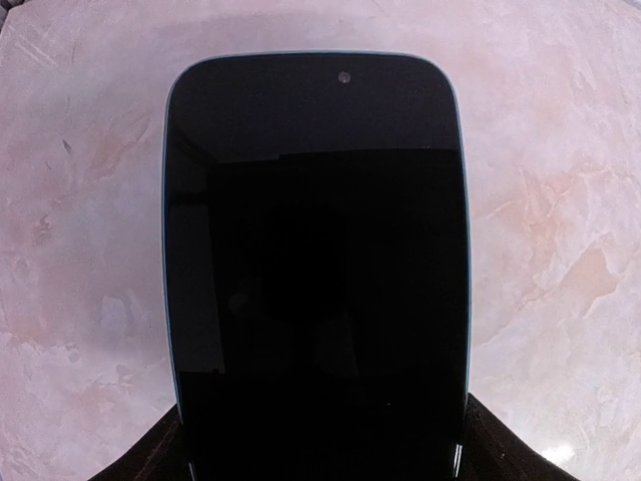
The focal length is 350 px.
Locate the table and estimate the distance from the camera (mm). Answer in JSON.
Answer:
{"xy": [562, 200], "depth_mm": 136}

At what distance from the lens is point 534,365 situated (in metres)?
0.13

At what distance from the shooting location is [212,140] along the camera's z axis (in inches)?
3.09

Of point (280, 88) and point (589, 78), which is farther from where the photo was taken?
point (589, 78)

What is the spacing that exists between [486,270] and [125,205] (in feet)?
0.49

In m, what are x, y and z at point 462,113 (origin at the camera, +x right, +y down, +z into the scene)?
(0.060, -0.054, 0.137)

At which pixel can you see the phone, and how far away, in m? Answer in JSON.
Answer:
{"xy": [316, 261], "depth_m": 0.078}

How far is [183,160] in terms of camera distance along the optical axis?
0.08 m

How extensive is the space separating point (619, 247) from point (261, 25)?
20.4 centimetres

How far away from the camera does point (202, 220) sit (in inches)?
3.07

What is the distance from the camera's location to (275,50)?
136 millimetres

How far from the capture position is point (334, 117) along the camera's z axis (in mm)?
79

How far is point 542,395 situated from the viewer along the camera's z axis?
0.13m

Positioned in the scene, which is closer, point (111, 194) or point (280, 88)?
point (280, 88)

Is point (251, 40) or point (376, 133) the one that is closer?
point (376, 133)

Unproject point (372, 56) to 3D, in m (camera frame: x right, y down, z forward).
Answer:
(0.012, -0.045, 0.079)

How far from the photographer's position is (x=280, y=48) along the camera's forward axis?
0.14 m

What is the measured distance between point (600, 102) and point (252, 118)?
186 mm

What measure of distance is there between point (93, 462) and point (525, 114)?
0.26 meters
